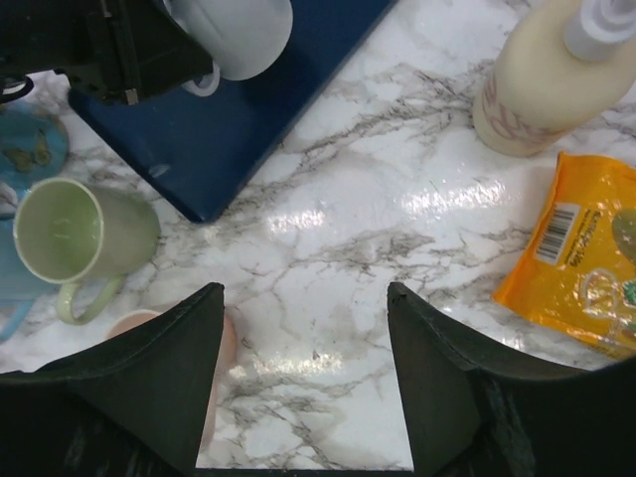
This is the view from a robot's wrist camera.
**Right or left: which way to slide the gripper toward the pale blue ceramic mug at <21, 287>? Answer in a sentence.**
That's left.

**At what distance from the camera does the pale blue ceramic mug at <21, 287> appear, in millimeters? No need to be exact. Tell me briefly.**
About 351 mm.

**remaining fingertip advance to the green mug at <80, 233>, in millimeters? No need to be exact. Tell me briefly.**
Around 172 mm to go.

